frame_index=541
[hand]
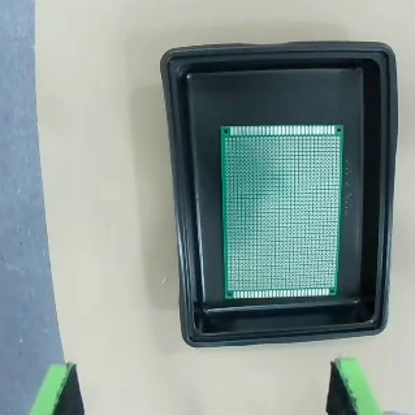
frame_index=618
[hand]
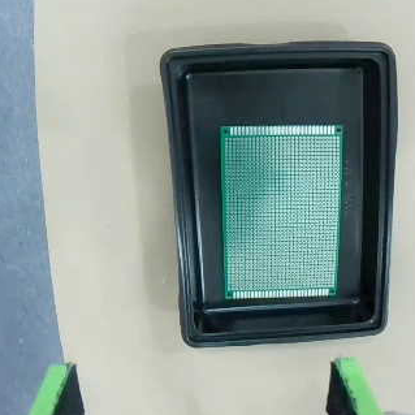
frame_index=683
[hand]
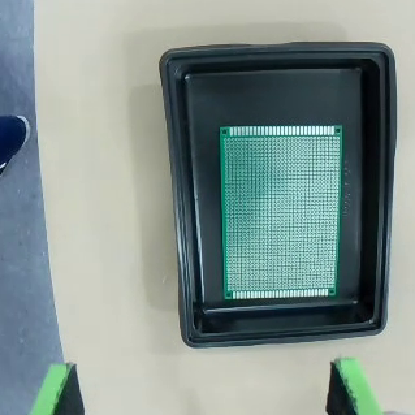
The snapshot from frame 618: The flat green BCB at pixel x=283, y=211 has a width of 3.2 inches.
